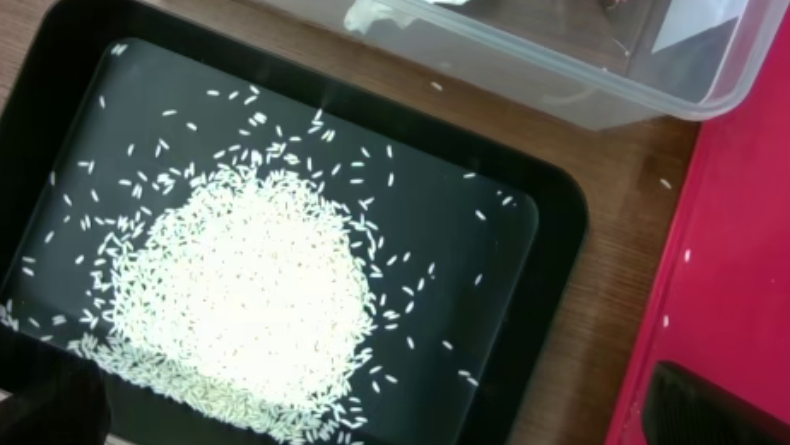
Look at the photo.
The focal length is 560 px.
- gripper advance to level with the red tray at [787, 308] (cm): 16.5
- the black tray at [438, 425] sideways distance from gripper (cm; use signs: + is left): -3.0
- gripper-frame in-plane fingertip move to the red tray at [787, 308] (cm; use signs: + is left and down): -21.6, 11.1
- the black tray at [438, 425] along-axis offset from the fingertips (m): 0.132
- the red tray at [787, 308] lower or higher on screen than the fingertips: higher
